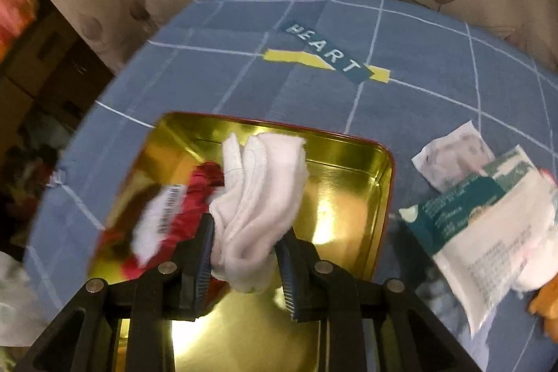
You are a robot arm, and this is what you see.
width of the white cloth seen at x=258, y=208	4 centimetres.
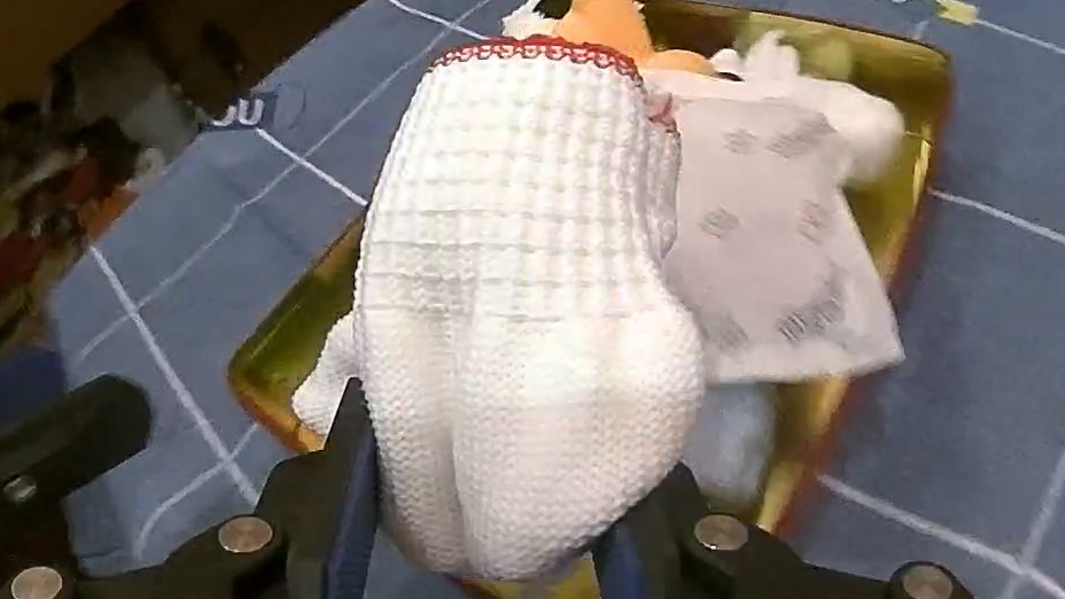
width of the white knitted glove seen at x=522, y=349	5 centimetres.
